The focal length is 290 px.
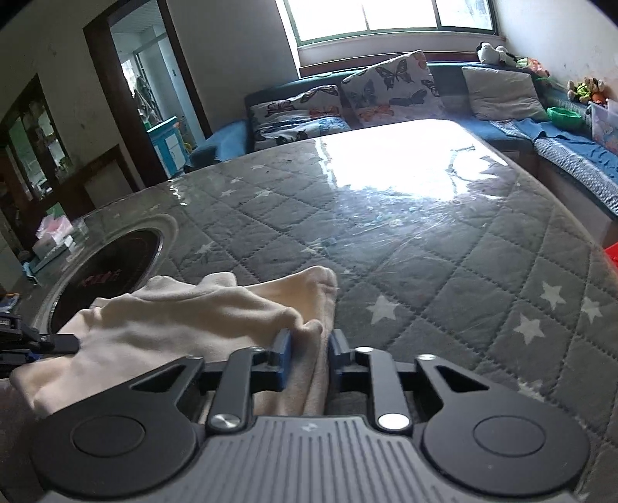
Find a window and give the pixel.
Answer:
[387, 16]

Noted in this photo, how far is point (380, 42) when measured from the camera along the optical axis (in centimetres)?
196.1

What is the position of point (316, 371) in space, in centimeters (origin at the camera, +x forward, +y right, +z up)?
(13.5, 0.4, -5.1)

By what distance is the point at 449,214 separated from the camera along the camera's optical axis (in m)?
0.250

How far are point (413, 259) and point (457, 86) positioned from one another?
2090 mm

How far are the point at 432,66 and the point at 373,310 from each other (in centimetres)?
211.9

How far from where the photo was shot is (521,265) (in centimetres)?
18.1

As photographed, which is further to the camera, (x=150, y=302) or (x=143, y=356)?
(x=150, y=302)

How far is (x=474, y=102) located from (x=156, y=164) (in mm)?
2829

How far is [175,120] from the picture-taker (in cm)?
313.8

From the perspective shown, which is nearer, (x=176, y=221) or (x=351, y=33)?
(x=176, y=221)

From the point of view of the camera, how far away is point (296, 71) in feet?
5.777

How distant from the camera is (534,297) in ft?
0.509

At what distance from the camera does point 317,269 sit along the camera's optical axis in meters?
0.206

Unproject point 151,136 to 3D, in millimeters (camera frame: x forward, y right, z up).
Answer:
(2522, -1694, 1412)

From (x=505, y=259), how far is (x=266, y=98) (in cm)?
205.6

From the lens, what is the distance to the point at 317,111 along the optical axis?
5.571 ft

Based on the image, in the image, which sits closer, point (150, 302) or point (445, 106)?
point (150, 302)
